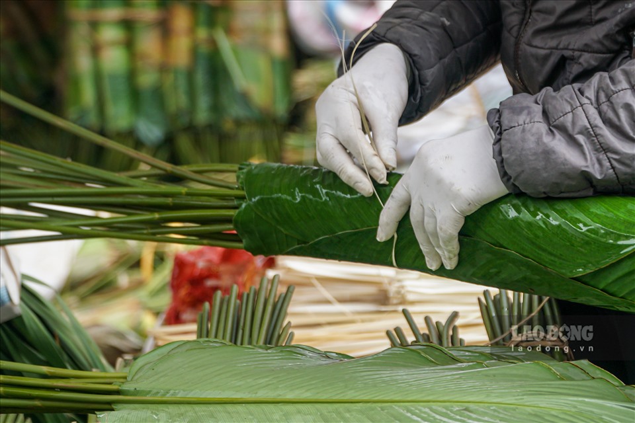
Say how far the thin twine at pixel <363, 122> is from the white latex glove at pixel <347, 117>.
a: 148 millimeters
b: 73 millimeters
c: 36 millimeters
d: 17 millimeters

d: 17 millimeters

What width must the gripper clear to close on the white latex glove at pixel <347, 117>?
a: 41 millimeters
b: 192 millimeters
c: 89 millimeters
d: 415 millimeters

c: 89 millimeters

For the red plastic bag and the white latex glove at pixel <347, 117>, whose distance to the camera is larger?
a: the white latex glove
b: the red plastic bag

b: the red plastic bag

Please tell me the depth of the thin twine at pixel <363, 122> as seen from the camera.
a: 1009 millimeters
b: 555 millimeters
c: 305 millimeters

a: 1009 millimeters

